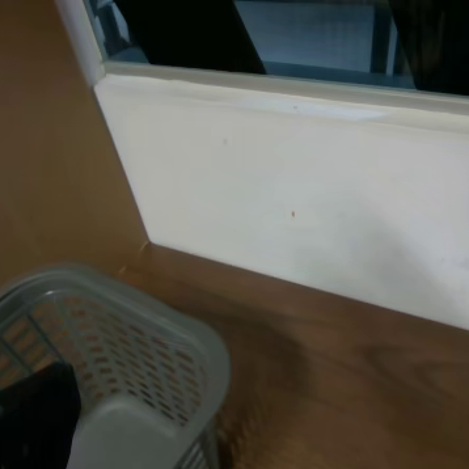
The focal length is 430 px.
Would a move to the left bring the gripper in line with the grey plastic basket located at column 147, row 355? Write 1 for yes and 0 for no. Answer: 1
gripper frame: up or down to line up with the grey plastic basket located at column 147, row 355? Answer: down
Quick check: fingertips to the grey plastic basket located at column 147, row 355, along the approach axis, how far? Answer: 319 millimetres
